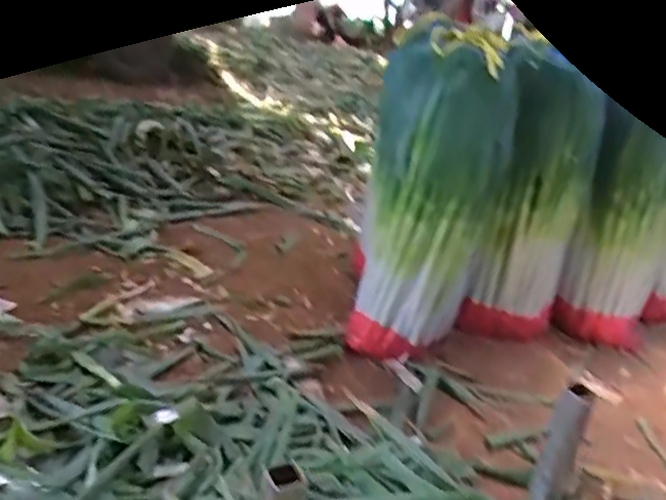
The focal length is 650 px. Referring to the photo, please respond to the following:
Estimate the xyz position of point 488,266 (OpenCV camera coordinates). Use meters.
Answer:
(0.390, 0.043, 1.640)

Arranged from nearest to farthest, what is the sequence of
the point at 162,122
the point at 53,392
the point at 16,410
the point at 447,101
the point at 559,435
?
the point at 559,435 < the point at 16,410 < the point at 53,392 < the point at 447,101 < the point at 162,122

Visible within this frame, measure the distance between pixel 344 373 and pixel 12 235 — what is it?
85.0 centimetres

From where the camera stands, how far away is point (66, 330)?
4.415 ft

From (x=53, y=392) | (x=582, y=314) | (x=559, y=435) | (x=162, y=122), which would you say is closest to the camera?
(x=559, y=435)

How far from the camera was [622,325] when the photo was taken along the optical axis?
1.80 m

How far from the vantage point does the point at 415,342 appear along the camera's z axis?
155.1 centimetres

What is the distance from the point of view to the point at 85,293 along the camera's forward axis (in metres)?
1.52

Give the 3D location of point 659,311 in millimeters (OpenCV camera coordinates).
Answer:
(987, 188, 1973)

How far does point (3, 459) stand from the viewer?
3.399 feet

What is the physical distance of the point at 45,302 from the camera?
147.2 centimetres

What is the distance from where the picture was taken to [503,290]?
1.68 m

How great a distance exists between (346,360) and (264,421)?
351mm

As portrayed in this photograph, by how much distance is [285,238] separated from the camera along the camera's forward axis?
207.3cm

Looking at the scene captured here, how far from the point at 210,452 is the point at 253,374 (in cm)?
31.2

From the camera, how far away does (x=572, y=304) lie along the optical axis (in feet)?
6.00

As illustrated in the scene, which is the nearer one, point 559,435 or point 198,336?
point 559,435

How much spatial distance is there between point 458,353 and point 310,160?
5.079 ft

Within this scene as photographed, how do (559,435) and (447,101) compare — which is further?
(447,101)

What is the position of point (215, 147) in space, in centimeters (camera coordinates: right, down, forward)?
(-47.0, -41.3, 261.4)

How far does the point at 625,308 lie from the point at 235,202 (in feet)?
3.95

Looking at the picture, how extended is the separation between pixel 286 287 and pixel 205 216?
368 mm

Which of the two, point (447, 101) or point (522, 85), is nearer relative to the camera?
point (447, 101)
